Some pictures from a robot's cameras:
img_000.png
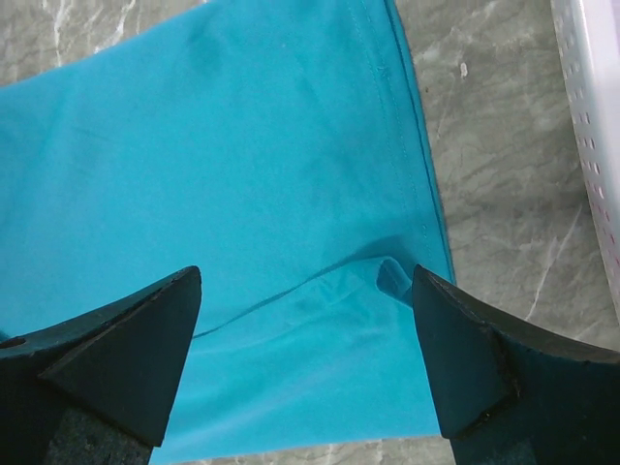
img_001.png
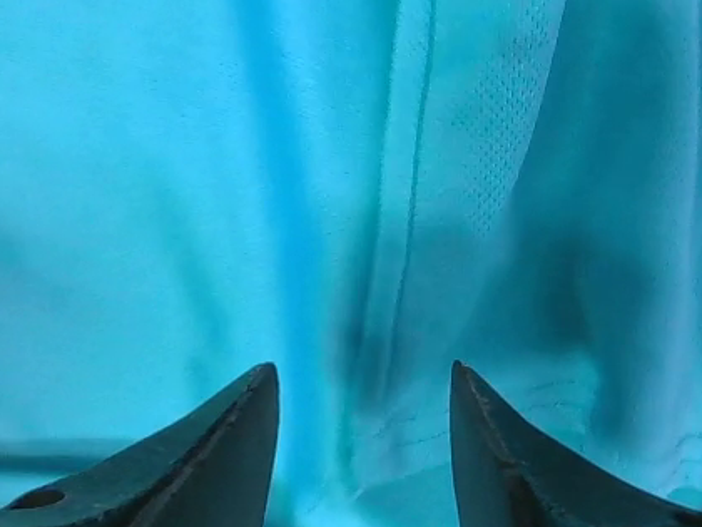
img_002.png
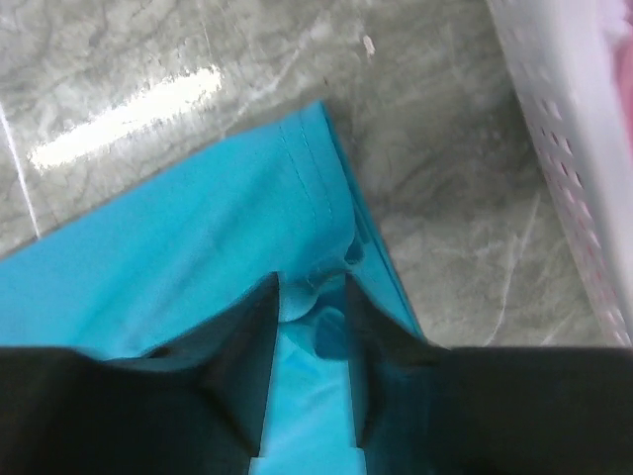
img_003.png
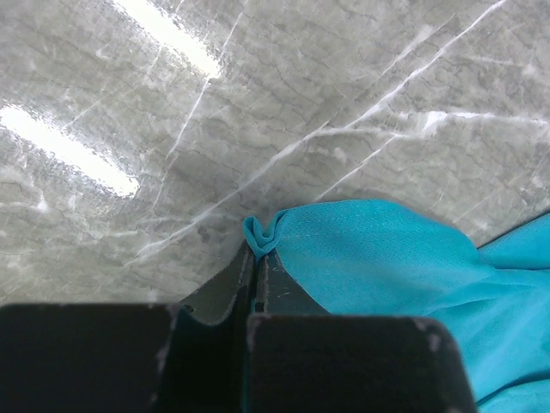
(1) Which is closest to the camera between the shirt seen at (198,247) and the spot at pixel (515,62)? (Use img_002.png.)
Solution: Looks like the spot at pixel (515,62).
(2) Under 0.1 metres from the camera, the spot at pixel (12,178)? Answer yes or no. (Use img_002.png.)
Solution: No.
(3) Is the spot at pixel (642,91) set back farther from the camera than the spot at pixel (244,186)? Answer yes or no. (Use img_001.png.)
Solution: No.
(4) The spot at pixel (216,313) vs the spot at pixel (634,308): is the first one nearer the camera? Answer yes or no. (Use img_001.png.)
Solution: No.
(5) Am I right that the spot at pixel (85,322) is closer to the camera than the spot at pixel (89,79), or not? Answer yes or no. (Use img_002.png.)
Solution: No.
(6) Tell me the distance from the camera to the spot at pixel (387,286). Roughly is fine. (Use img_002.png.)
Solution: Its depth is about 0.19 metres.
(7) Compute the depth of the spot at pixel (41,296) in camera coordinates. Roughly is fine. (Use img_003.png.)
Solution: It's roughly 0.15 metres from the lens.
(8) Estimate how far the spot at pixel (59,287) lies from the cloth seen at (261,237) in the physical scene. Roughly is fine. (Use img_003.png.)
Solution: Just about 0.10 metres.
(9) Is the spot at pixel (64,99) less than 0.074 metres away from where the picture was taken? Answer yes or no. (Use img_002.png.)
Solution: No.
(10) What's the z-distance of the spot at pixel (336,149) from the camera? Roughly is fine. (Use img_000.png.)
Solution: Depth: 0.23 metres.
